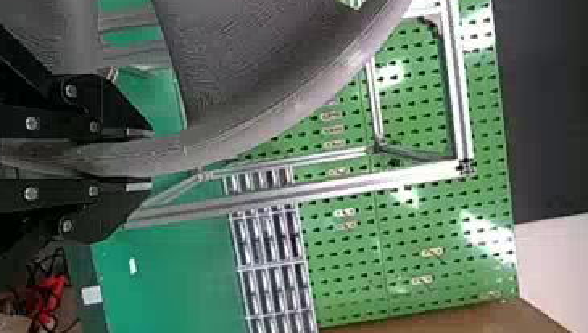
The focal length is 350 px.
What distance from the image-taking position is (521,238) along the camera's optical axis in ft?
4.589

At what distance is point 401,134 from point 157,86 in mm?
872

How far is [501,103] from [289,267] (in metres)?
0.992

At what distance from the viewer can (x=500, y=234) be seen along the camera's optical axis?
1299 millimetres

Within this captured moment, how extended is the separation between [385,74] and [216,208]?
0.978 meters

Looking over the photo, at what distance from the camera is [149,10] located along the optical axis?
0.390 m

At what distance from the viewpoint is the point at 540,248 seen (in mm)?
1406

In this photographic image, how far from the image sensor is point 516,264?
131.3cm

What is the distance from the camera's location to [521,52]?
1288 millimetres

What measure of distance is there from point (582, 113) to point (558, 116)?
9.7cm

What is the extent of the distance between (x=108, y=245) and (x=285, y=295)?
0.815 m

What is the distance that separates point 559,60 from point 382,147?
105.3 cm

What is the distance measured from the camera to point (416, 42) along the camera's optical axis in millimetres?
1211

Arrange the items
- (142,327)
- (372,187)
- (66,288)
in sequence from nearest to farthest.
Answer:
(372,187) → (142,327) → (66,288)

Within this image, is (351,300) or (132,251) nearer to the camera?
(132,251)

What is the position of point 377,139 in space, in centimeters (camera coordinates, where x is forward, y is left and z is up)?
(78.1, -18.7, 6.2)

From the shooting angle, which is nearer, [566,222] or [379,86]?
[379,86]

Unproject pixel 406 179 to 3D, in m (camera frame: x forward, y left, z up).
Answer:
(0.415, -0.134, -0.015)

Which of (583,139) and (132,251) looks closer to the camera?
(132,251)

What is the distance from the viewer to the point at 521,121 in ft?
4.332

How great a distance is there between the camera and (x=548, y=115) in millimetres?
1323

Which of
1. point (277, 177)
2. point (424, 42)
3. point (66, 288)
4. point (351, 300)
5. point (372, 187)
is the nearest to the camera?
point (372, 187)

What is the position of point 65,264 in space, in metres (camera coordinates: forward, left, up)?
(0.902, 0.598, -0.257)
